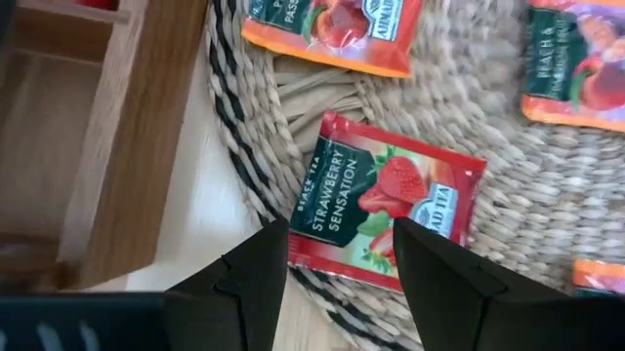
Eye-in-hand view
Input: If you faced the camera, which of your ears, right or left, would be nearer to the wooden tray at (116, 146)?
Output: Right
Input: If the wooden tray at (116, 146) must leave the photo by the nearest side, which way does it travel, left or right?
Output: Left
